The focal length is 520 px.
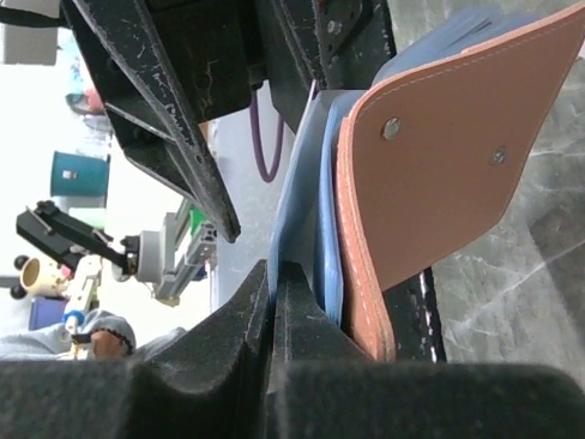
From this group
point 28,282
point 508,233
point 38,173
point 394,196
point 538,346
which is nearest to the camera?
point 394,196

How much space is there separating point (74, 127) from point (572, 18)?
3.22 meters

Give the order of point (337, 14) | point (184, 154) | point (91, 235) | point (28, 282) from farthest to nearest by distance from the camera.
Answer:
point (28, 282), point (91, 235), point (337, 14), point (184, 154)

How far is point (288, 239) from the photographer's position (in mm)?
125

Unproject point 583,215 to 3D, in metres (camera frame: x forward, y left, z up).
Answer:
(0.207, -0.117, 0.002)

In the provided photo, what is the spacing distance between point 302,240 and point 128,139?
0.368ft

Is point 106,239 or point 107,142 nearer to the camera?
point 106,239

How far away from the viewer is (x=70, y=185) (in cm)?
270.1

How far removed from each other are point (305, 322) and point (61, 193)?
2835 mm

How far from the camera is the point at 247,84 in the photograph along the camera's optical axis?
8.68 inches

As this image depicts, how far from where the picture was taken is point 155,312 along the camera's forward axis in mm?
1210

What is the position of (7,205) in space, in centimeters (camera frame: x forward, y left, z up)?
(280.9, 153.6, 7.5)

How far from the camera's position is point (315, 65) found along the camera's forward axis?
17.0cm

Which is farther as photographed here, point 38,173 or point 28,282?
point 38,173

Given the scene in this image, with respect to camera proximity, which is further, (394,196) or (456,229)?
(456,229)

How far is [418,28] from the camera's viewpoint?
0.33 m

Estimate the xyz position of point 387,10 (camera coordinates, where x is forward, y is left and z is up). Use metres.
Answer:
(0.378, -0.070, 0.154)

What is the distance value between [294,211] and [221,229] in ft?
0.16

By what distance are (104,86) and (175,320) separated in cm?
106.3

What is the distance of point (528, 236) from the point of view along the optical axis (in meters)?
0.23

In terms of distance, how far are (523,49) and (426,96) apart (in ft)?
0.12

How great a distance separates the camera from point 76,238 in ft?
3.28

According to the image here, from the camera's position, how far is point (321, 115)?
5.00 inches
